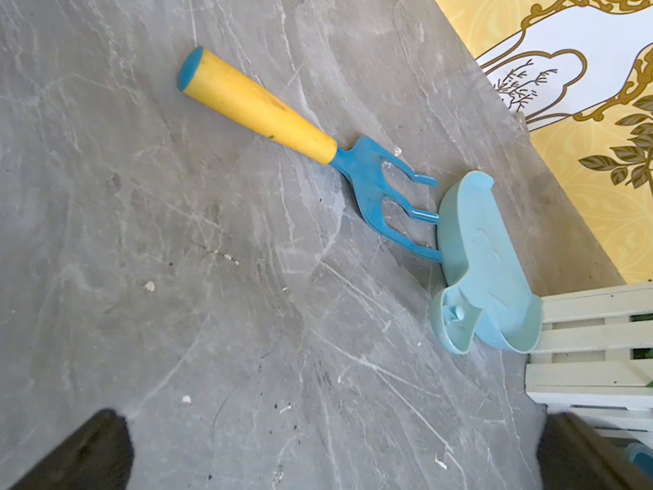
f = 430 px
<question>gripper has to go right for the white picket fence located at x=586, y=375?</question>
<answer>Yep</answer>
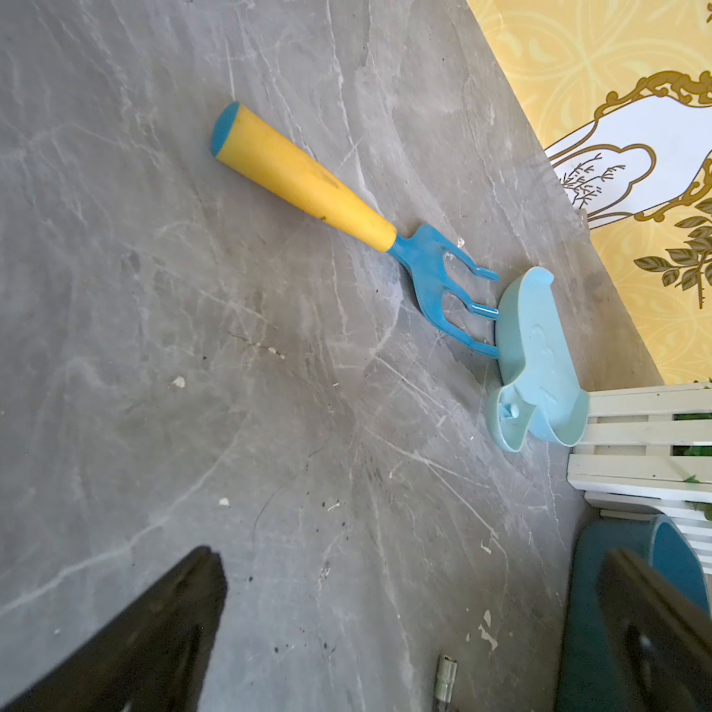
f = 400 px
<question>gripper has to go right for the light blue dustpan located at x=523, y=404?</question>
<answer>Yep</answer>
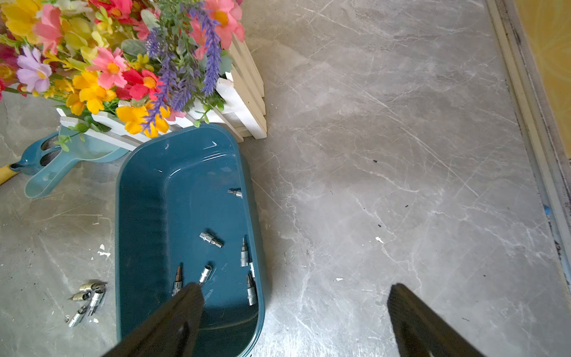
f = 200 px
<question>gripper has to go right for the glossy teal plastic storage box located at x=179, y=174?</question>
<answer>Nope</answer>
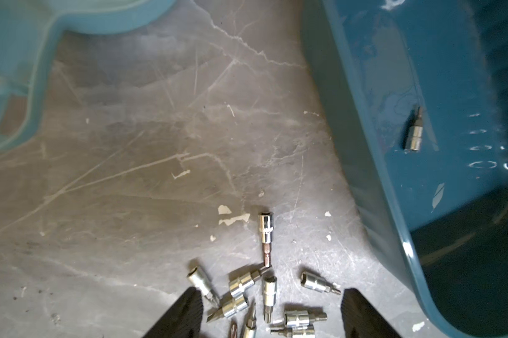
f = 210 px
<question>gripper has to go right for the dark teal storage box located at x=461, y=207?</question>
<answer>Yep</answer>
